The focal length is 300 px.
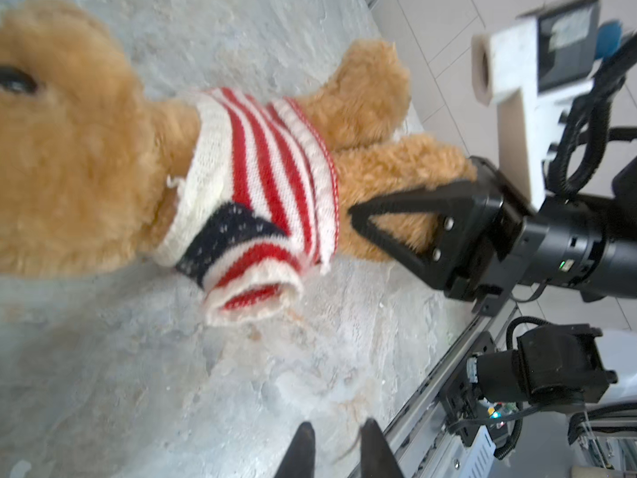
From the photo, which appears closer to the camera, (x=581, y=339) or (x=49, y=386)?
(x=49, y=386)

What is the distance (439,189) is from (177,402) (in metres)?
0.21

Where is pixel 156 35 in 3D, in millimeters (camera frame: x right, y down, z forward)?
(-146, -173, 298)

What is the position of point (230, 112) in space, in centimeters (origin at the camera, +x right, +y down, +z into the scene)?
(-4.9, -6.5, 17.7)

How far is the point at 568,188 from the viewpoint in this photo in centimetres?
18.2

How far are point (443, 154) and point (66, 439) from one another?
0.837ft

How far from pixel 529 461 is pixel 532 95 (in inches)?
20.60

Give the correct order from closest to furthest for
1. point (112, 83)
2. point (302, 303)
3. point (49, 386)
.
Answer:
point (112, 83)
point (49, 386)
point (302, 303)

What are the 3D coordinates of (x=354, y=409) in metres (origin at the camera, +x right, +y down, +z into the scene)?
(0.034, 0.151, 0.268)

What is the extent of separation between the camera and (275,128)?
0.620 ft

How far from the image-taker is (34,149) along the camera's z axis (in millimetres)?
118

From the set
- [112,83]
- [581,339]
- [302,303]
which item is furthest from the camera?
[581,339]

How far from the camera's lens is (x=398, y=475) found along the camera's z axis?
2.51 inches

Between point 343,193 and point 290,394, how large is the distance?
6.14 inches

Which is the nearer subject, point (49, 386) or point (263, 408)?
point (49, 386)

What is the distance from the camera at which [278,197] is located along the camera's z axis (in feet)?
0.55

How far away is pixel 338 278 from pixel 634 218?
0.23m

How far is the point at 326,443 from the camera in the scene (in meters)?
0.24

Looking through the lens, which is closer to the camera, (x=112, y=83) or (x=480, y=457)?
(x=112, y=83)

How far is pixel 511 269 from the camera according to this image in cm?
16.4

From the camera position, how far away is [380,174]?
0.625 ft

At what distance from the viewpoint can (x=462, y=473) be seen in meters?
0.32

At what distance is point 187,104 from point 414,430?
13.43 inches
